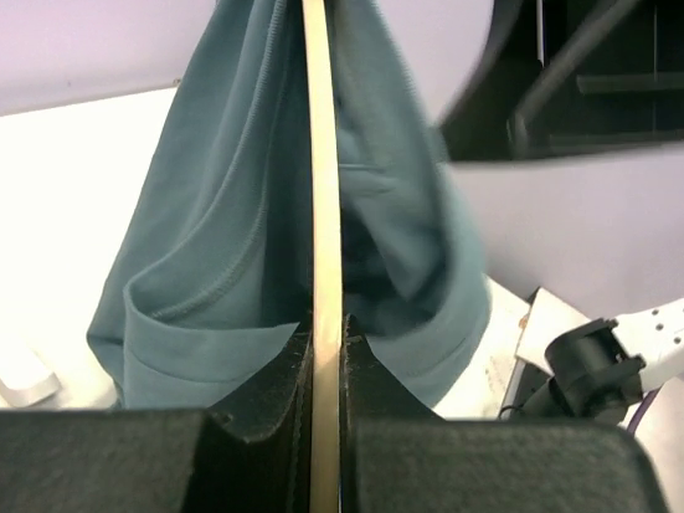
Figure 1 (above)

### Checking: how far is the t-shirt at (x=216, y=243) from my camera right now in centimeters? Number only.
19.3

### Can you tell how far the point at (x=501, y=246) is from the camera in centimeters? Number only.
79.3

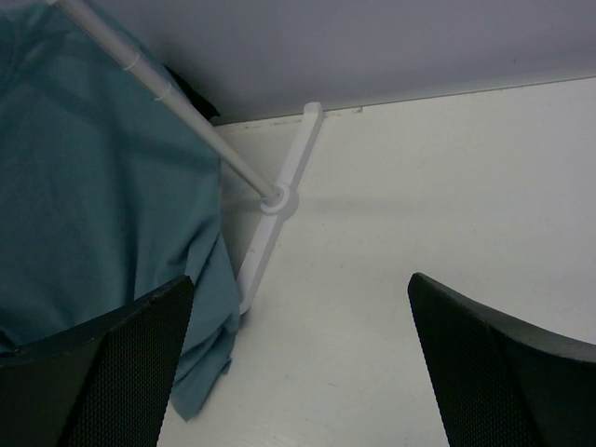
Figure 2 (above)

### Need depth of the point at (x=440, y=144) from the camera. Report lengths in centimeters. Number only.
51.1

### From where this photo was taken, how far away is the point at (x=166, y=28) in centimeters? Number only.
60.1

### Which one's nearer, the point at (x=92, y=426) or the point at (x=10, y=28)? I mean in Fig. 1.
point at (x=92, y=426)

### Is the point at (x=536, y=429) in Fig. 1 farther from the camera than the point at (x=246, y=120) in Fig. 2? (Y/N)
N

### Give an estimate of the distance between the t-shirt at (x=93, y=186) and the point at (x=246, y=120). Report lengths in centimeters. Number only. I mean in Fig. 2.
34.6

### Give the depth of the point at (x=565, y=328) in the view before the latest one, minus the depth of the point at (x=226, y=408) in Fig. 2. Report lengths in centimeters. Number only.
24.7

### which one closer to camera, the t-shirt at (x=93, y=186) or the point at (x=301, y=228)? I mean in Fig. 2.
t-shirt at (x=93, y=186)

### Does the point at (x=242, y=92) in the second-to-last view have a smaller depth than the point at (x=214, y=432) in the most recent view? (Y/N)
Y

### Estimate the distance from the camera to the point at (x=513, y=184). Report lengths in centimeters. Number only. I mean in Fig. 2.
44.3

